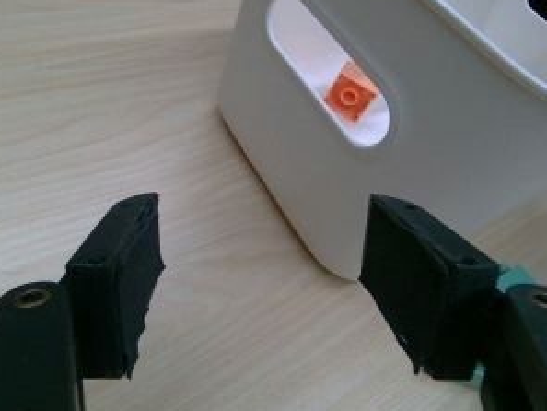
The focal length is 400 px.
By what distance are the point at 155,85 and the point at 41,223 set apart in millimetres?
128

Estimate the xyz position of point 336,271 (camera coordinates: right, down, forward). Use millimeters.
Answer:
(34, 37, 226)

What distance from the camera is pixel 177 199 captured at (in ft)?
0.75

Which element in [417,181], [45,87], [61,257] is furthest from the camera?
[45,87]

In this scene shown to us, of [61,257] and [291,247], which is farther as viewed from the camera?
[291,247]

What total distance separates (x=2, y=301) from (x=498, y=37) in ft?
1.30

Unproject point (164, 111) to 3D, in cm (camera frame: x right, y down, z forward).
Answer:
(-7.3, -6.3, 26.2)

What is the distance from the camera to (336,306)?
230 millimetres

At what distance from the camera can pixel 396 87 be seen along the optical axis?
14.9 cm

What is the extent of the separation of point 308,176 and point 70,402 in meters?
0.17

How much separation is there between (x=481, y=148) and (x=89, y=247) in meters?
0.12

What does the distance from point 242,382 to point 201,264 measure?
62 mm

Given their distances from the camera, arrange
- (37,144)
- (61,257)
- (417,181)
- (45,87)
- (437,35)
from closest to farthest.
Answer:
(437,35) → (417,181) → (61,257) → (37,144) → (45,87)

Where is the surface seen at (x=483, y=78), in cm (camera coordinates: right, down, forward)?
(6.2, -3.8, 12.6)

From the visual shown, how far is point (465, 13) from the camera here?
0.35m

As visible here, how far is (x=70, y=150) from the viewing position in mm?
221

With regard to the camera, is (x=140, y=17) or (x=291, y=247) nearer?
(x=291, y=247)

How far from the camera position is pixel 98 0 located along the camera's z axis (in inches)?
11.79

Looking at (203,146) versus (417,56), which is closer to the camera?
(417,56)

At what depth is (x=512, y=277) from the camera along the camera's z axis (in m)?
0.25

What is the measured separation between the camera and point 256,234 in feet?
0.78

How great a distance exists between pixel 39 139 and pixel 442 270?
0.737 feet

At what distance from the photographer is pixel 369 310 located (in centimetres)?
23.7
